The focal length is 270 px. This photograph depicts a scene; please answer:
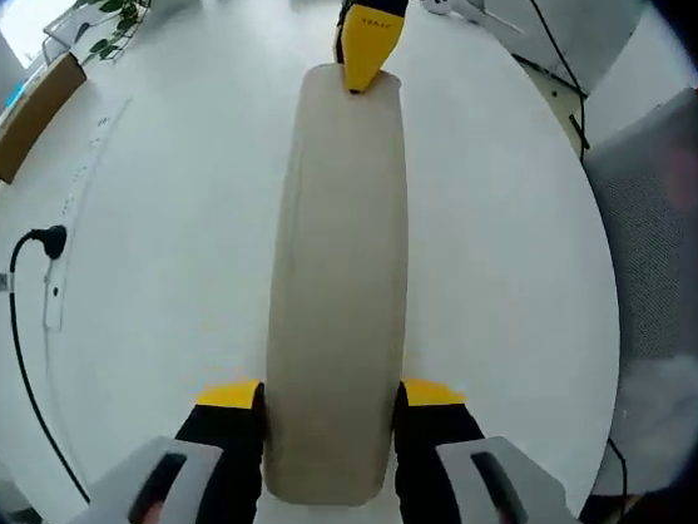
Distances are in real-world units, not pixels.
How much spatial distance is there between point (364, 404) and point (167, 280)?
0.15 m

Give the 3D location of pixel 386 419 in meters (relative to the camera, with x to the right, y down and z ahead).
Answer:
(0.015, 0.062, 0.091)

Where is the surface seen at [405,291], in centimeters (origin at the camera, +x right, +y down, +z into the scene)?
(2.3, 1.2, 10.8)

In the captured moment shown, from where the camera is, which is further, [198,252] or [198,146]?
[198,146]

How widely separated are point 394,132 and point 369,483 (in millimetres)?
160

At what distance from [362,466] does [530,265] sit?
18.2 cm

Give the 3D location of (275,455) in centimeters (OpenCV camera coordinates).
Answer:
(-2.9, 7.9, 8.4)

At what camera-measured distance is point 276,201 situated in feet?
0.57

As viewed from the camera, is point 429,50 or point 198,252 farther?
point 429,50

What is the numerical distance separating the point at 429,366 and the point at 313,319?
9.4cm

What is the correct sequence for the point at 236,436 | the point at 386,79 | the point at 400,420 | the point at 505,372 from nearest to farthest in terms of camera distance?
the point at 236,436 → the point at 400,420 → the point at 386,79 → the point at 505,372

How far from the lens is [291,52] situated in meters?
0.23

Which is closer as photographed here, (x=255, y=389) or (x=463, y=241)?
(x=255, y=389)

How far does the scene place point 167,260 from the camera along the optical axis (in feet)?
0.51

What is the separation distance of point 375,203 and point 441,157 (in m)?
0.12

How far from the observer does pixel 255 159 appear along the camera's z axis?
18.1 centimetres

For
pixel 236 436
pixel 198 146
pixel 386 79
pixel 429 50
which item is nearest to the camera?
pixel 236 436

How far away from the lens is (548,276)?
173 mm

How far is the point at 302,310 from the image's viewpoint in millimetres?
96

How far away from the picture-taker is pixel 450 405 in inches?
3.37

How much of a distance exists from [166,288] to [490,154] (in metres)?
0.28

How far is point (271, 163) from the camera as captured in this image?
0.18 meters

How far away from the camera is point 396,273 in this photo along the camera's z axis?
0.10 metres
